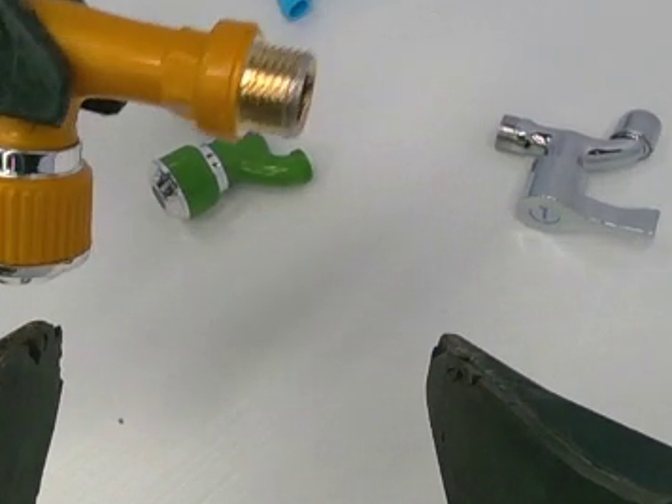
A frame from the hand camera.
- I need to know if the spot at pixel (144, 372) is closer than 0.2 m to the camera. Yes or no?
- No.
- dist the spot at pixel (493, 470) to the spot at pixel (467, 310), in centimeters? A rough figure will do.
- ~28 cm.
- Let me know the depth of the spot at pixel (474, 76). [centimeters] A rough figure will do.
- ~45 cm.
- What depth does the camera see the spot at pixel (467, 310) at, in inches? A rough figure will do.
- ~15 in.
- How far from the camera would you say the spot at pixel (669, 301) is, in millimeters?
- ~387 mm.
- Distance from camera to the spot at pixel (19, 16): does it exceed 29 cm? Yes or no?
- No.
